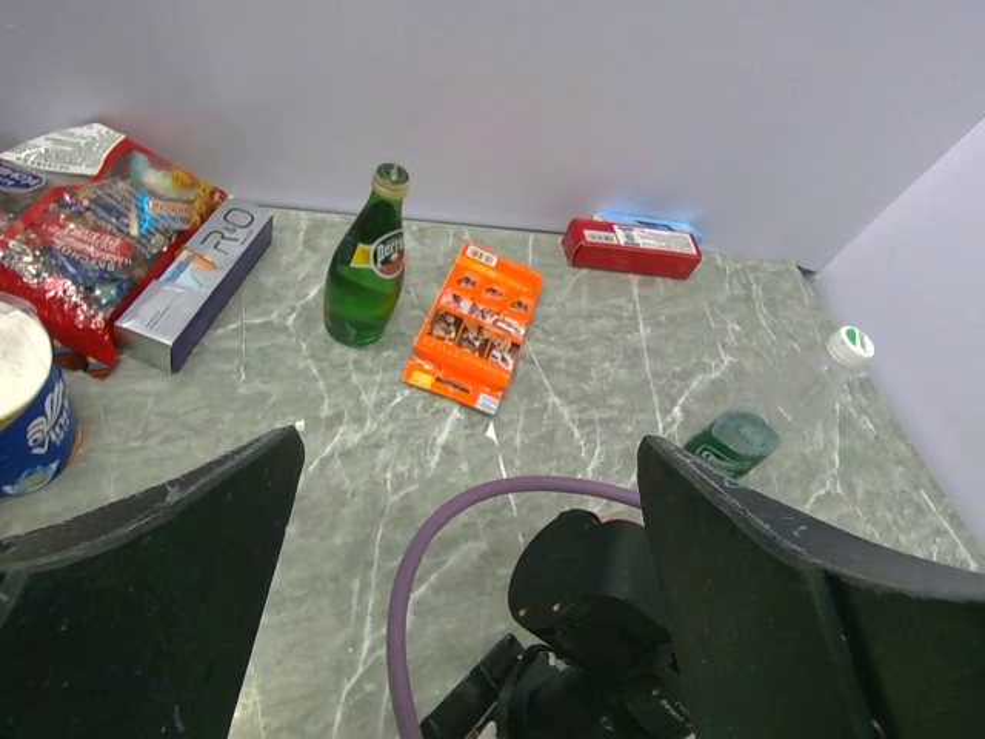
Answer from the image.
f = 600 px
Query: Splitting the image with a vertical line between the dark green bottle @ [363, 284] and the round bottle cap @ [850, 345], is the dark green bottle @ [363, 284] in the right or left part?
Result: Left.
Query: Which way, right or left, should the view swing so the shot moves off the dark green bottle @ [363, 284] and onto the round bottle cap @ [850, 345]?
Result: Right.
